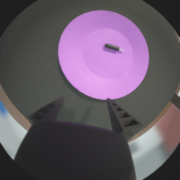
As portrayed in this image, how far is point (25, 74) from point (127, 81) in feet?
0.994

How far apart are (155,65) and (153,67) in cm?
1.4

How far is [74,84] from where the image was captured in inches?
5.18

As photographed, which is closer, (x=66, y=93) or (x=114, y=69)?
(x=114, y=69)

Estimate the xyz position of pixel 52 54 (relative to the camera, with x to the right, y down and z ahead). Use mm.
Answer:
(-88, -83, 120)

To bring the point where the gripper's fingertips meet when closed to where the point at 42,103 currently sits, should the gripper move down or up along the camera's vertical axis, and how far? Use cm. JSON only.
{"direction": "down", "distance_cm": 3.0}

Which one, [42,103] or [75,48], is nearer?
[75,48]

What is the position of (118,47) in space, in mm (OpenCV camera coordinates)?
(61, -90, 107)

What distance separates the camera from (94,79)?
14.3 centimetres

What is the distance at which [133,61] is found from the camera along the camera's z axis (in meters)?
0.127

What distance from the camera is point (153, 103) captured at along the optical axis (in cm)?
20.6

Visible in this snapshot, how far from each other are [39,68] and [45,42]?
0.224 feet

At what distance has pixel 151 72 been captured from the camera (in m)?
0.142

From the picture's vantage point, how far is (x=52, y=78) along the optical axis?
144mm

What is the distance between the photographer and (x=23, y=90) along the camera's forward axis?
0.503ft

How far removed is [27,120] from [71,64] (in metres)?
2.608

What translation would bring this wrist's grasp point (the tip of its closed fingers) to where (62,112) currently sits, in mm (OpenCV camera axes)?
(-84, 59, 85)

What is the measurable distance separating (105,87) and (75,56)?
97 mm

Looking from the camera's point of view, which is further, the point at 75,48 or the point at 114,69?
the point at 114,69

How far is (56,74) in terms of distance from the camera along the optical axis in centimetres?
14.1

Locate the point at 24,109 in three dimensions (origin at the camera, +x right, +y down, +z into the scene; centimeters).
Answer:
(-33.2, 10.1, 19.8)

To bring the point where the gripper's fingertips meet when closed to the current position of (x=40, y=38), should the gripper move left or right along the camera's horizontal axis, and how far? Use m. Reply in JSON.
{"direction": "left", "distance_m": 0.120}

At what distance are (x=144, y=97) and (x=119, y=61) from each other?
182 millimetres

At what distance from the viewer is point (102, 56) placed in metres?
0.125

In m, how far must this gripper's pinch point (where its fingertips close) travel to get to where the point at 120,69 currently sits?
0.107
